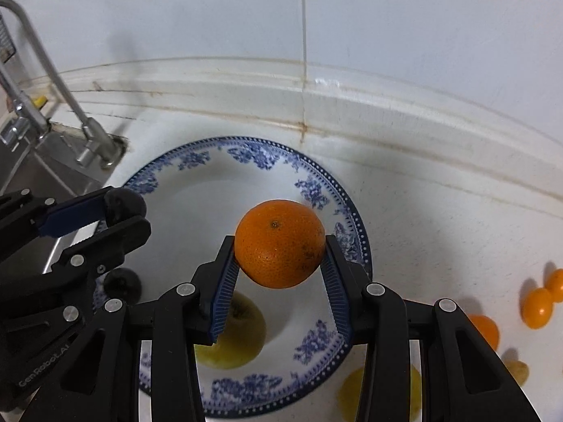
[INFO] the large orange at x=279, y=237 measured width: 3.8 cm
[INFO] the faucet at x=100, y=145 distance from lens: 23.2 cm
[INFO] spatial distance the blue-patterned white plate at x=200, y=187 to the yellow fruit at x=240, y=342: 12.9 cm
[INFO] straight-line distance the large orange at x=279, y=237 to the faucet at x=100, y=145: 25.0 cm
